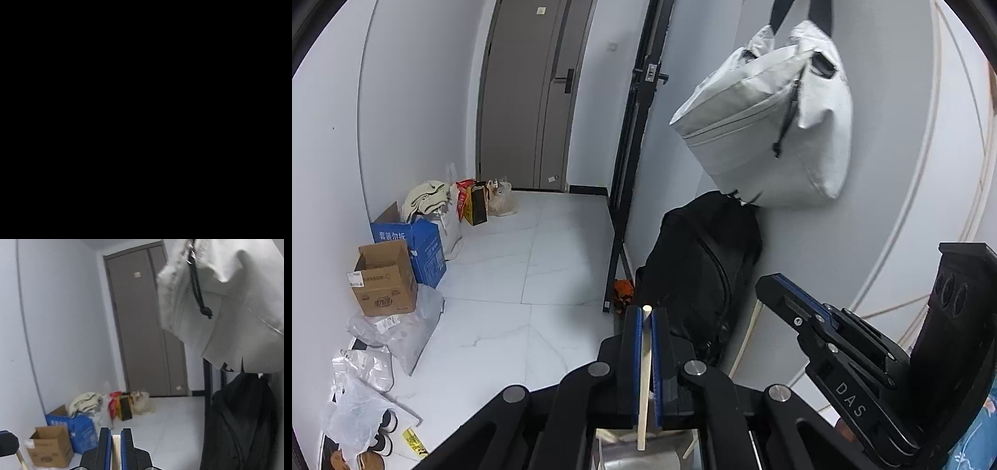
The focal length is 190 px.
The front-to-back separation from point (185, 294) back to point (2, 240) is 75 cm.
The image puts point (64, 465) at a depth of 97 cm.
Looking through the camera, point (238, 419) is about 30 cm away.
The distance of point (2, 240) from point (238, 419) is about 168 cm.
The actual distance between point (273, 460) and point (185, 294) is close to 36 cm.
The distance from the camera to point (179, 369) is 241 cm.
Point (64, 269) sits 172 cm from the camera.
